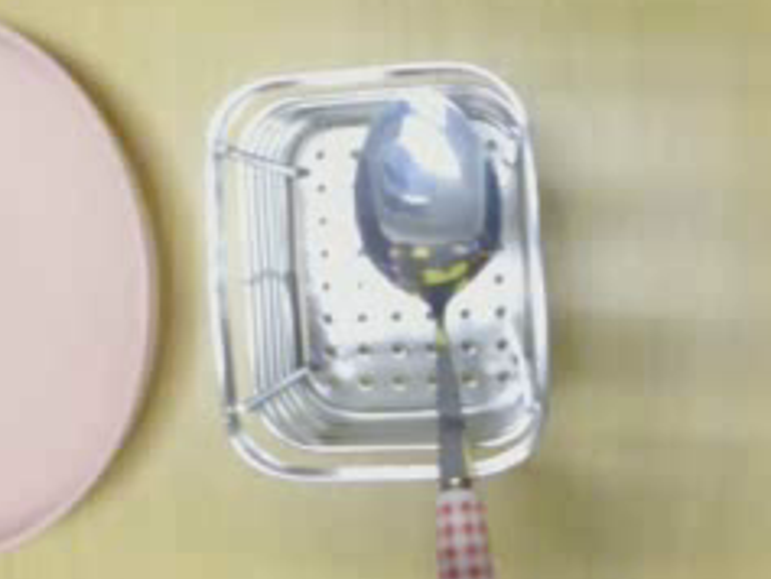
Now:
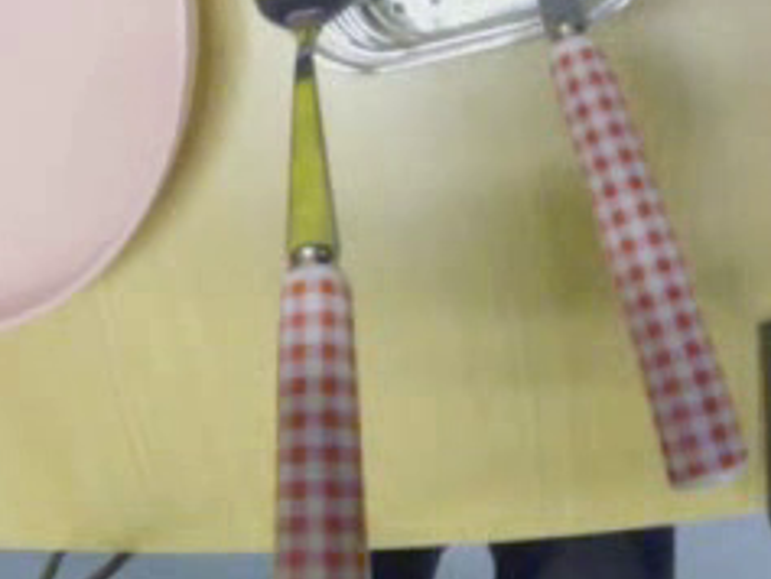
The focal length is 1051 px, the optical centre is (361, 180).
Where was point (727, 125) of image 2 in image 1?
[598, 508]
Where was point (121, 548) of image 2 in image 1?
out of view
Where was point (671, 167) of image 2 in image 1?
[540, 537]
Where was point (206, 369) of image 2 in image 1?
out of view
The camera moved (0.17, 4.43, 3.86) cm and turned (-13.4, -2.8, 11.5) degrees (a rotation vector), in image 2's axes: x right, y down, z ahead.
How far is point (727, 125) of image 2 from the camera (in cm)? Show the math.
Same point in image 1: (598, 508)
Lens distortion: too large to triangulate
Depth by eye ≈ 28.6 cm
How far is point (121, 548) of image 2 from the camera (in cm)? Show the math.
Same point in image 1: out of view, so can't triangulate
Depth by eye ≈ 36.0 cm
